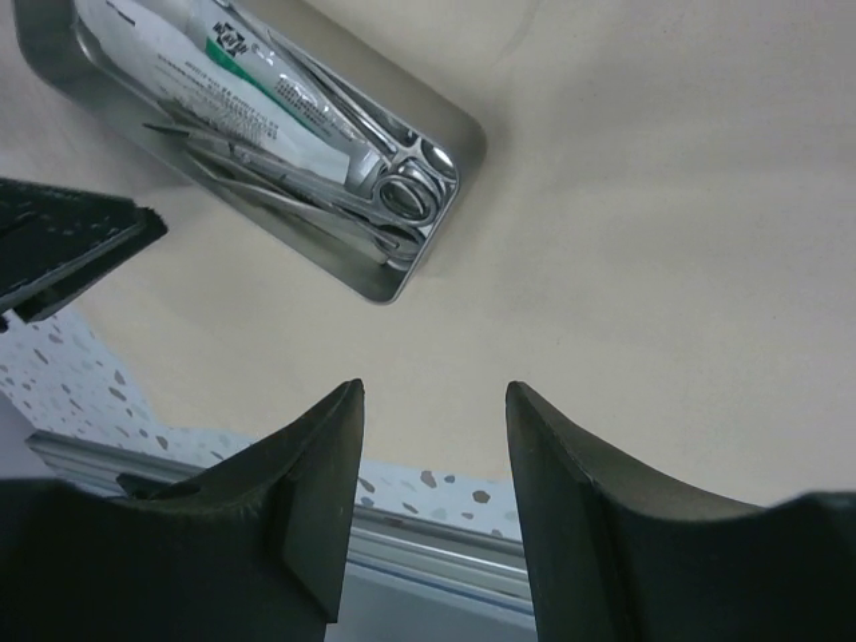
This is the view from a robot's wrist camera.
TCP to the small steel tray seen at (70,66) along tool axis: 0.169 meters.
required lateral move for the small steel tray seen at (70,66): Left.
